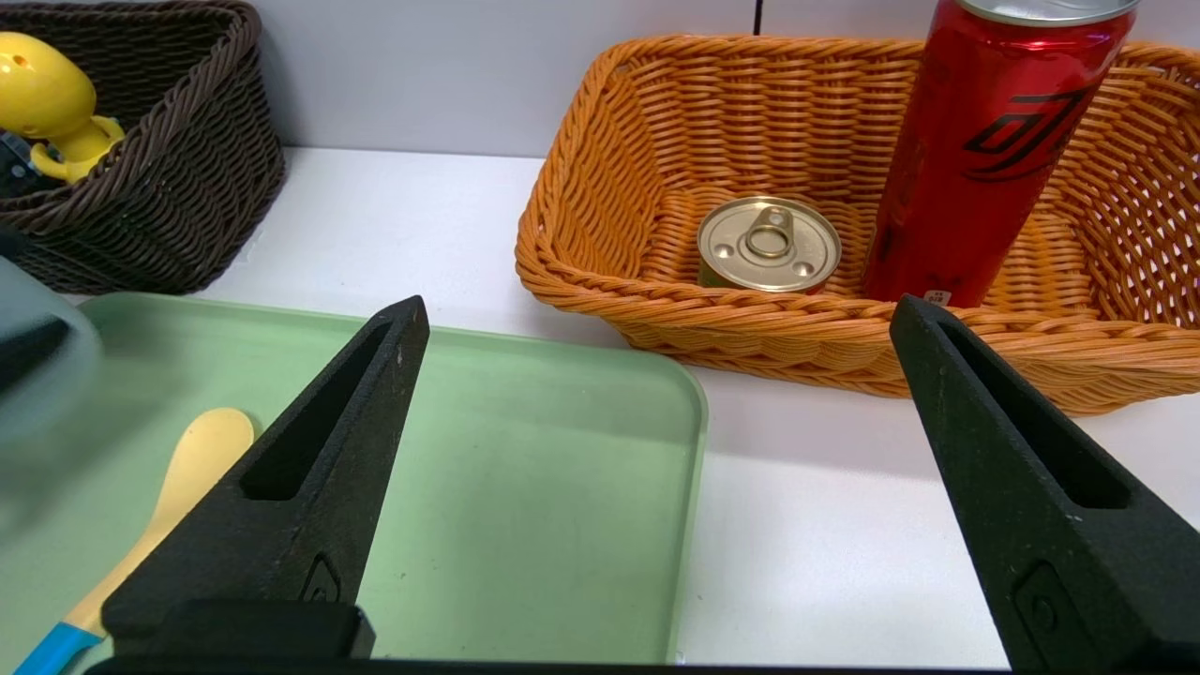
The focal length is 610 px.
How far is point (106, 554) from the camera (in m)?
0.270
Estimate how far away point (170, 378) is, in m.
0.332
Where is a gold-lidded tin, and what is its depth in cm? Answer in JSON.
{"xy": [769, 242], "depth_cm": 28.7}
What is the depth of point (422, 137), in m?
0.435
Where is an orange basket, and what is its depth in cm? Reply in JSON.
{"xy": [714, 120], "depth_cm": 34.8}
